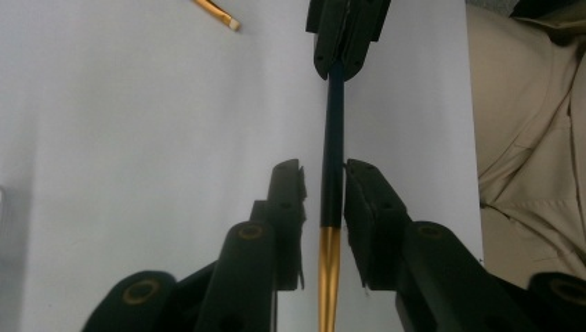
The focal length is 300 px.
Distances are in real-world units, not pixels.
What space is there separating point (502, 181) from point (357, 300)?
244 mm

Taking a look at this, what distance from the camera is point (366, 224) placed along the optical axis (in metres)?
0.080

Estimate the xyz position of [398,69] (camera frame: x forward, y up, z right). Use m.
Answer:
(0.216, 0.069, 0.076)

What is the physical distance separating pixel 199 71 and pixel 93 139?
0.263 ft

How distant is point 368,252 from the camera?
0.078 m

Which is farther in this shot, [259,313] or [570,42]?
[570,42]

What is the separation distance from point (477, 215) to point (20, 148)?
0.298 m

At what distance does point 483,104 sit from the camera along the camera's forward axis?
0.984 ft

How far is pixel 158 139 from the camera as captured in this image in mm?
192

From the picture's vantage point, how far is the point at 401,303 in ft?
0.243

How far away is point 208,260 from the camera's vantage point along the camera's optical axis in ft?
0.604

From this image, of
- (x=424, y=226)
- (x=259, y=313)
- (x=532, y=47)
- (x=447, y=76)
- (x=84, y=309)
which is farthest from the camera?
(x=532, y=47)

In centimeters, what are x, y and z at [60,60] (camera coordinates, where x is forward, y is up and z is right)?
(19.4, 6.9, -15.2)

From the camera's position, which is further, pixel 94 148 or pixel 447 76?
pixel 447 76

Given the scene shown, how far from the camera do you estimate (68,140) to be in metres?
0.187

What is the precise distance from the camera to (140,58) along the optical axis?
0.199 m

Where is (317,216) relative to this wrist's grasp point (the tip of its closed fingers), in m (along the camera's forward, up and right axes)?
(0.081, -0.025, 0.006)

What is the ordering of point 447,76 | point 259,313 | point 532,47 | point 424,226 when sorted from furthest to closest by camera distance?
1. point 532,47
2. point 447,76
3. point 424,226
4. point 259,313

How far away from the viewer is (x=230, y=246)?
2.62 inches

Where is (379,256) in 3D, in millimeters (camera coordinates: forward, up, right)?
(78, -23, 22)

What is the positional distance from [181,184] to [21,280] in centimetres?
10.4

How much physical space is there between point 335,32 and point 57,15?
0.195 metres

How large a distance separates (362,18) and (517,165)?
0.968ft

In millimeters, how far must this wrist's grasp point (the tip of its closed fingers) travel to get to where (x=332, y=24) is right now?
66

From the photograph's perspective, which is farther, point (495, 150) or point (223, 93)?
point (495, 150)

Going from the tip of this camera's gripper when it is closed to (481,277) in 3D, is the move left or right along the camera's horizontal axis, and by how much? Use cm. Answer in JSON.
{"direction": "right", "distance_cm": 2.7}

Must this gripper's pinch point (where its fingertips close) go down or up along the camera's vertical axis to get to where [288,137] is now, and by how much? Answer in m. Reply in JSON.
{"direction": "up", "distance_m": 0.026}
